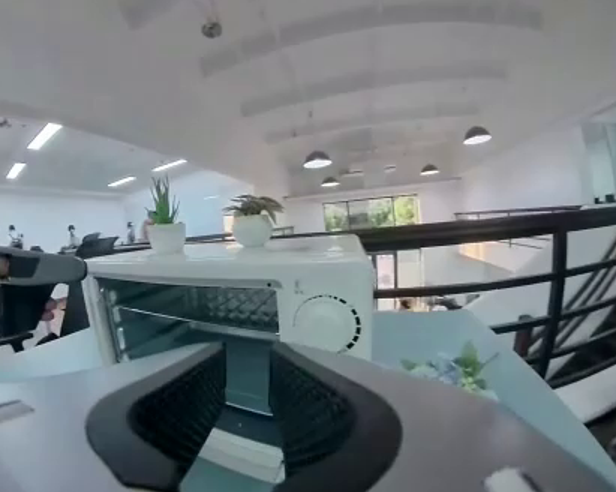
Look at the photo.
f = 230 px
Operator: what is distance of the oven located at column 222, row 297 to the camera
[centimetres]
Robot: About 48.6 centimetres
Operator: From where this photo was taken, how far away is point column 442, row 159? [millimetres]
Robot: About 5368 millimetres
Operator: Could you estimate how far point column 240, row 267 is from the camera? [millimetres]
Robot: About 197 millimetres
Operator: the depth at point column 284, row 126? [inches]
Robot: About 170.2 inches
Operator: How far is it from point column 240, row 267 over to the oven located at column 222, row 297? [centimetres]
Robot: About 33.3 centimetres
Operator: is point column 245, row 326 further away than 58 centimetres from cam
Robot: No
